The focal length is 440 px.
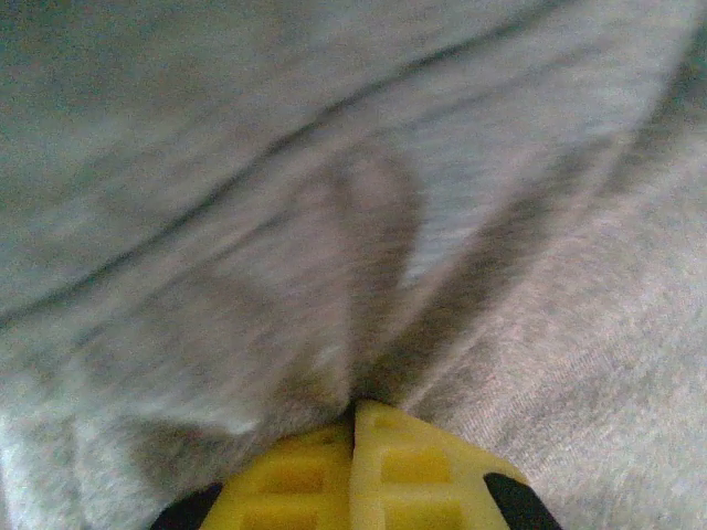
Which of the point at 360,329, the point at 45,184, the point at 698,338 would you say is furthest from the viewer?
the point at 698,338

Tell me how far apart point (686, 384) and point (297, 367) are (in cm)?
10.6

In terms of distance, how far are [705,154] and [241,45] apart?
3.77 inches

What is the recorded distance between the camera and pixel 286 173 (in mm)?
73

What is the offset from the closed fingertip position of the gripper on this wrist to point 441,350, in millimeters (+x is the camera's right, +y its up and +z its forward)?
(19, 16, 0)

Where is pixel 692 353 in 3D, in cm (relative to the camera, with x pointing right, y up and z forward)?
(8.9, -2.3, 11.2)

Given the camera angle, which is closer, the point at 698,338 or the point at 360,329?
the point at 360,329

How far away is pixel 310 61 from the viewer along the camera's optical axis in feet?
0.226

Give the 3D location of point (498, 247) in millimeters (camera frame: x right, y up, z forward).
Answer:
(31, 4, 88)

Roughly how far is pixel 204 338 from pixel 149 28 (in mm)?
51

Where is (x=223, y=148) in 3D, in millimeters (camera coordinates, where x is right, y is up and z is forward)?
(-20, 19, 70)

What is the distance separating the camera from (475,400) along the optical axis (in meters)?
0.101

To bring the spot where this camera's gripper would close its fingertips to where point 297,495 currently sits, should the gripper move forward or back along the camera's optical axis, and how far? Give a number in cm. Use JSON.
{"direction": "back", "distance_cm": 3.4}

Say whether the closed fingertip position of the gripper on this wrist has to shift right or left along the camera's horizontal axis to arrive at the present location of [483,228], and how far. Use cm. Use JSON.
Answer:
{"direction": "right", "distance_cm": 2.6}

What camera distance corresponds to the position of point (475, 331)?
9.4 centimetres

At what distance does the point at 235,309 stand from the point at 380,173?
0.036 m

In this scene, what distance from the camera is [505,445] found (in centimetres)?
10.8

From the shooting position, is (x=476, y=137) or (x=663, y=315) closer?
(x=476, y=137)

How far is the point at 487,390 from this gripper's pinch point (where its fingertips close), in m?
0.033

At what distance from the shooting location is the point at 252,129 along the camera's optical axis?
0.231 ft

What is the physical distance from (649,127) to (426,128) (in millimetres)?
47

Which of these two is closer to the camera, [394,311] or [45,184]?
[45,184]

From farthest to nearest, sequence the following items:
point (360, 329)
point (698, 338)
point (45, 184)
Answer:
point (698, 338) > point (360, 329) > point (45, 184)

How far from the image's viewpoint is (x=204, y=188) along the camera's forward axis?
72mm

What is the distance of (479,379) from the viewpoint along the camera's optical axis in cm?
9.9

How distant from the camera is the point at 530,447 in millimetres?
111

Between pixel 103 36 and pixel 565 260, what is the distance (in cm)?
9.3
